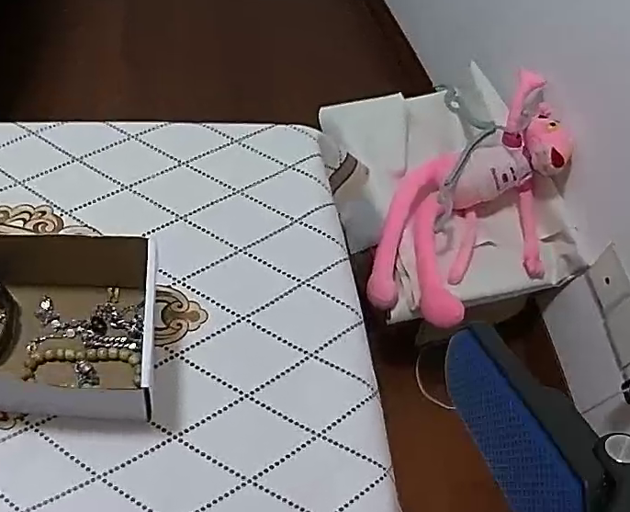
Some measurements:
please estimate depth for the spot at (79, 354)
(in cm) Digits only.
40.0
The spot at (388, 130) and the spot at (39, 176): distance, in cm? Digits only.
63.0
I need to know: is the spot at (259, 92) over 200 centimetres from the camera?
no
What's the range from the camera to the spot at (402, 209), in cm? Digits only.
86.6
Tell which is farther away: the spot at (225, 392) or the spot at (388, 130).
spot at (388, 130)
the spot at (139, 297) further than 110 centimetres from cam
no
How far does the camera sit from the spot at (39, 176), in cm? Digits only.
49.0
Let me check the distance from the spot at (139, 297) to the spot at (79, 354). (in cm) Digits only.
7.1
